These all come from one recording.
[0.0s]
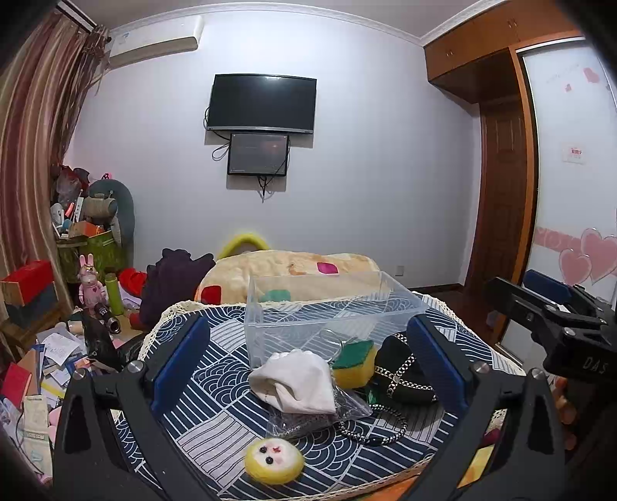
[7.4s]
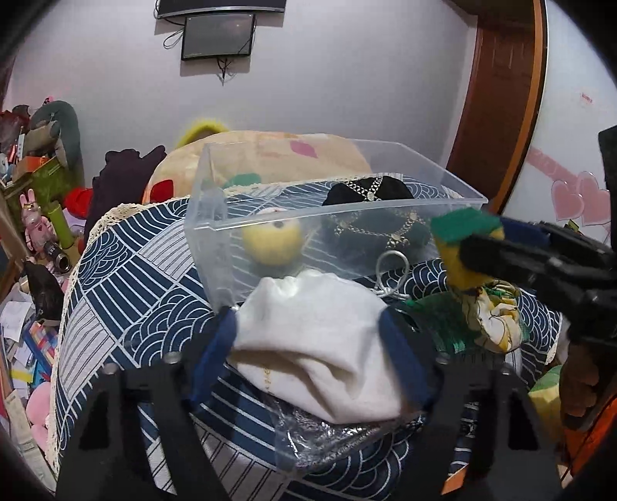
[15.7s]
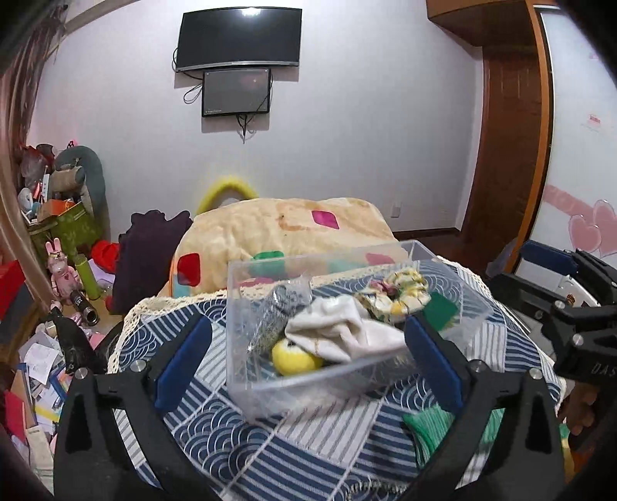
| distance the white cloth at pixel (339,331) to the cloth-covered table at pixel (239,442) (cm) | 14 |
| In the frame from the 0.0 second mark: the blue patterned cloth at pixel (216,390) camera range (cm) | 24 |
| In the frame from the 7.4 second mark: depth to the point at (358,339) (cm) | 10 |
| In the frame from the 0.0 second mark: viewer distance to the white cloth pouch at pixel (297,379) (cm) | 20 |
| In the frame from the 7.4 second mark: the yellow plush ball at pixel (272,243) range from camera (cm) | 13 |
